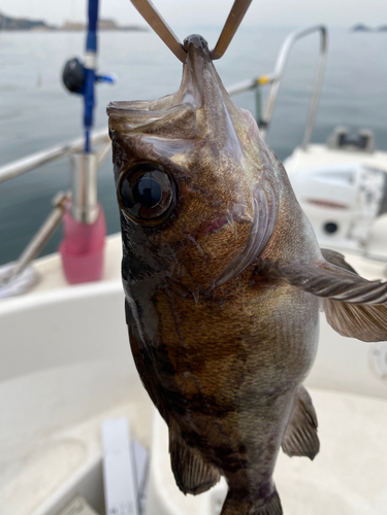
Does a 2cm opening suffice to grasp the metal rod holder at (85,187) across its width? No
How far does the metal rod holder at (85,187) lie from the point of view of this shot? 111.8cm
